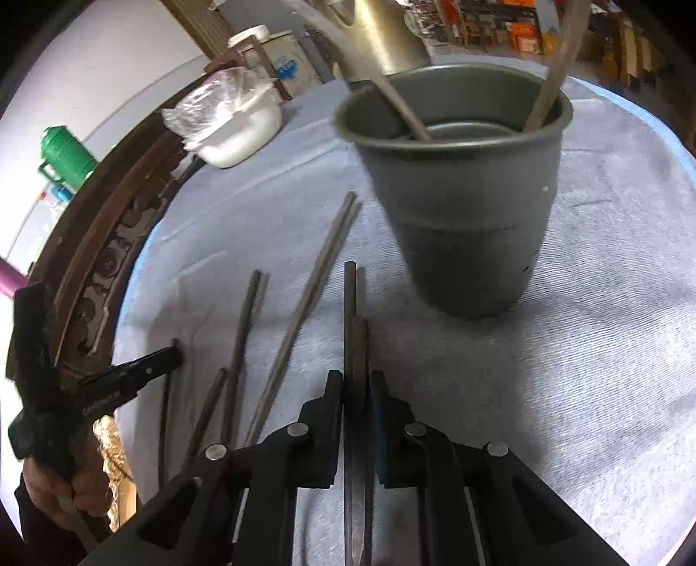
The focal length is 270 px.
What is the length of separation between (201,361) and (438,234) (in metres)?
0.20

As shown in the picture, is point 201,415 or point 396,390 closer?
point 396,390

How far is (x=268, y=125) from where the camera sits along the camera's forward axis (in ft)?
1.10

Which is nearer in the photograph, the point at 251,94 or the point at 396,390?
the point at 396,390

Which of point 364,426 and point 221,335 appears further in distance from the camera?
point 221,335

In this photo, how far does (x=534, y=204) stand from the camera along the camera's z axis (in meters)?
0.06

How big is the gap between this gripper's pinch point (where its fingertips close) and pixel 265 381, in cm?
6.3

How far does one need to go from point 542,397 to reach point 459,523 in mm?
84

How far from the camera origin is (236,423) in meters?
0.15

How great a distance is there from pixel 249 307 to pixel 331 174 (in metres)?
0.14

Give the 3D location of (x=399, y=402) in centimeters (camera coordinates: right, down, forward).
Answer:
(1.7, 3.5, 9.2)

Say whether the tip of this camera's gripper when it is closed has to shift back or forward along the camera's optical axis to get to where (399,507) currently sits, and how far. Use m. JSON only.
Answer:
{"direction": "back", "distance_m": 0.031}

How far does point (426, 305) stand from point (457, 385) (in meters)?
0.05

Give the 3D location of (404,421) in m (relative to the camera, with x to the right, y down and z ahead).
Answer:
(0.017, 0.038, 0.082)

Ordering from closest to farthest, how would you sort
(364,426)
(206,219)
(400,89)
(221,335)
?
(400,89), (364,426), (221,335), (206,219)

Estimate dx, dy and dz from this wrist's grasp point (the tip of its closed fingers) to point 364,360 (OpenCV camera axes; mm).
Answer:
(5, -10, 5)

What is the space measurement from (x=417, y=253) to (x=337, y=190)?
0.486ft

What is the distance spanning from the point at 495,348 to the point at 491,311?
18 millimetres

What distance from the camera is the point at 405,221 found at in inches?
3.17

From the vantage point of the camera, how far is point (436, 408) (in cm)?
11.5

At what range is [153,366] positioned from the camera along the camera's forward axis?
0.17 m

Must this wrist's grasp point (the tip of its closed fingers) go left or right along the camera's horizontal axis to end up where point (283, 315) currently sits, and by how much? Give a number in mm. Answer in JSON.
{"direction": "left", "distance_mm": 47}

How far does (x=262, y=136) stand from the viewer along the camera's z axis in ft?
1.11

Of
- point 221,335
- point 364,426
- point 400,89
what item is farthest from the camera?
point 221,335

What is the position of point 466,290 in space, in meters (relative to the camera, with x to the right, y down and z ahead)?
(0.047, -0.007, 0.102)

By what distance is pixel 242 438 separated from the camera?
0.14 metres

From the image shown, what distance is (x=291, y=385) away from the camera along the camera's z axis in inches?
5.87
